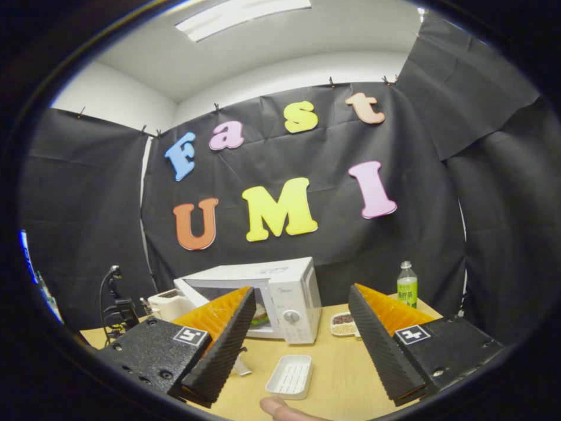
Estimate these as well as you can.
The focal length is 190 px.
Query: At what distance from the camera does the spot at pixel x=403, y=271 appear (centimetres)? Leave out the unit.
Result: 43.0
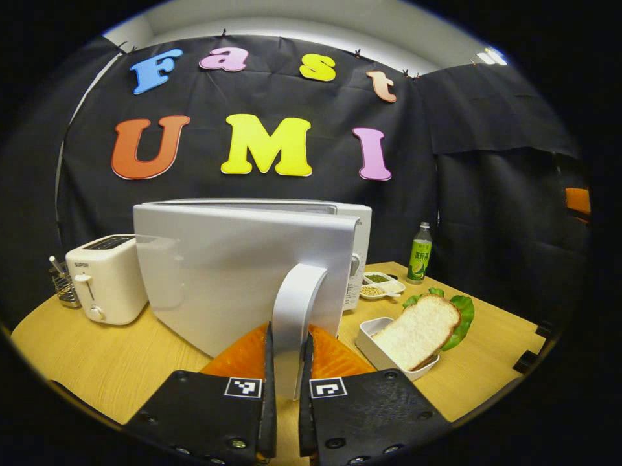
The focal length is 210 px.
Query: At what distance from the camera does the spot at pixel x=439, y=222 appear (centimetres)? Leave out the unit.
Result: 100.9
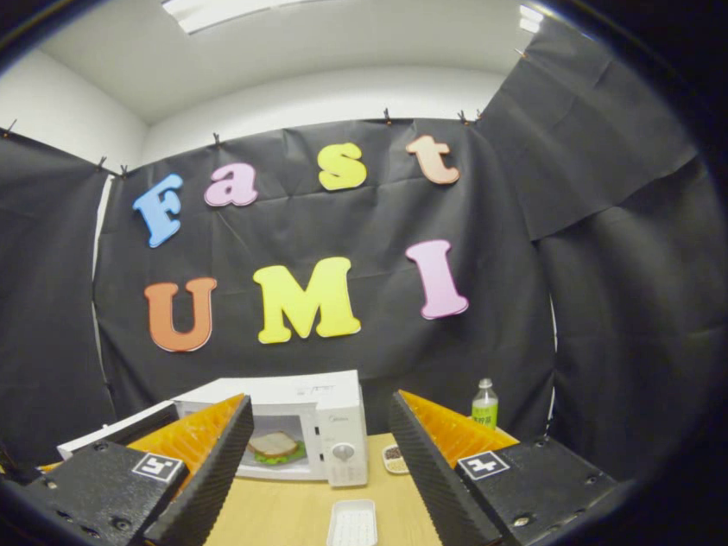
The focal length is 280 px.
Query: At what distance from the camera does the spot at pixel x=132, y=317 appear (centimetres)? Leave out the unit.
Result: 81.5
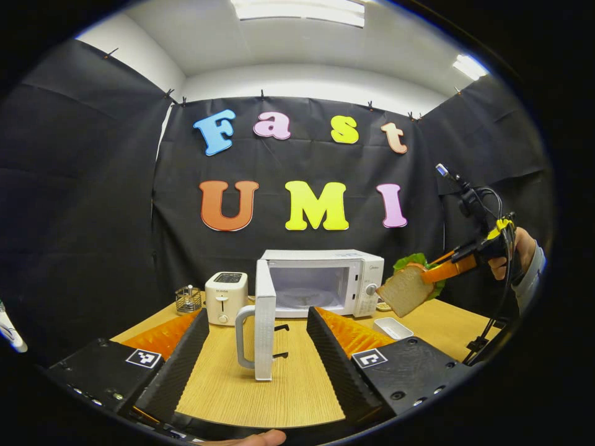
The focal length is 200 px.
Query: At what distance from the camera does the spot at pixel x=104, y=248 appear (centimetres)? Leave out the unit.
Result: 54.9
